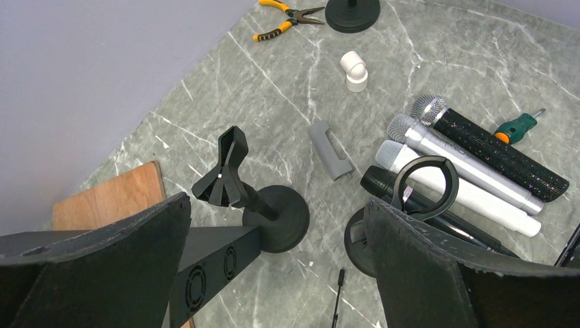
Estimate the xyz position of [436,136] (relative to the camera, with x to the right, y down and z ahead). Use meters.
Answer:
(0.226, -0.045, 0.452)

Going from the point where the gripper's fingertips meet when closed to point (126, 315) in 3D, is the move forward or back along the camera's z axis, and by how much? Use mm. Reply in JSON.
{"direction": "back", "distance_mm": 58}

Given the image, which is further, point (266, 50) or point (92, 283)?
point (266, 50)

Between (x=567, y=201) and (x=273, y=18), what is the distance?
61.1 centimetres

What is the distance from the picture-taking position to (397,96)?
20.57 inches

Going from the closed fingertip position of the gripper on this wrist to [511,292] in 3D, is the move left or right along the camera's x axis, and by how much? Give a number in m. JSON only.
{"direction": "right", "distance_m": 0.045}

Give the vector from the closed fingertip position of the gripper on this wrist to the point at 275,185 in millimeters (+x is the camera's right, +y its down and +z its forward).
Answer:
(-16, 16, 348)

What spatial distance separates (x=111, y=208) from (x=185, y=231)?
19.19 inches

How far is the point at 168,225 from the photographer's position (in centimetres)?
12.2

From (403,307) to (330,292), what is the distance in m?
0.36

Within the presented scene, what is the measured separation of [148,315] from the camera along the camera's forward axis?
10.5cm

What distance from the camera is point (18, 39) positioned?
39.6 centimetres

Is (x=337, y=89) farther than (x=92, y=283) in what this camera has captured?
Yes

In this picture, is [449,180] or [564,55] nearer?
[449,180]

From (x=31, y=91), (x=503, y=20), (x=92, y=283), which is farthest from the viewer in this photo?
(x=503, y=20)

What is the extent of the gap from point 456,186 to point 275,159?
34.3 centimetres

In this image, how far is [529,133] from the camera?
0.46 metres

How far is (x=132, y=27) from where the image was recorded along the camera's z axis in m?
0.50

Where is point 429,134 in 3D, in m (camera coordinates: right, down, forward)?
(0.214, -0.048, 0.451)

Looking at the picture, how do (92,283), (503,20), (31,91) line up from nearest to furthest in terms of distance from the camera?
(92,283)
(31,91)
(503,20)

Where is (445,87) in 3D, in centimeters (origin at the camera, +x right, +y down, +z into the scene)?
(27.2, -13.6, 51.0)

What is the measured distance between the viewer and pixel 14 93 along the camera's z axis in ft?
1.40

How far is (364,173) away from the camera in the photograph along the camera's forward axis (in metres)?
0.49

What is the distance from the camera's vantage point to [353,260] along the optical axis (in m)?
0.43

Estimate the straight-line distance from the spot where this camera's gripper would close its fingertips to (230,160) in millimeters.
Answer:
144

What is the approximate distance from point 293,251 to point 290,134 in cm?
20.3

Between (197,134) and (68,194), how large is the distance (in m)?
0.28
